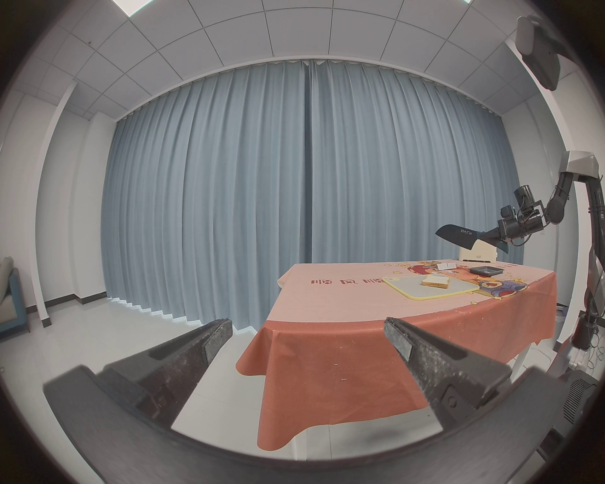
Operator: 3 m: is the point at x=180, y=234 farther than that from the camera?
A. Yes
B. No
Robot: B
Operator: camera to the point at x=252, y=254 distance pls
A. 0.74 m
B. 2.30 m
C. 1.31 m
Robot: C
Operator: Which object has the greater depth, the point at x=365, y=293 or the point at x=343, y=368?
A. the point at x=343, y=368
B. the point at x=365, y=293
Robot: B
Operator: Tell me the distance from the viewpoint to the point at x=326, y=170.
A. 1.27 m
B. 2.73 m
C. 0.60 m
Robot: A
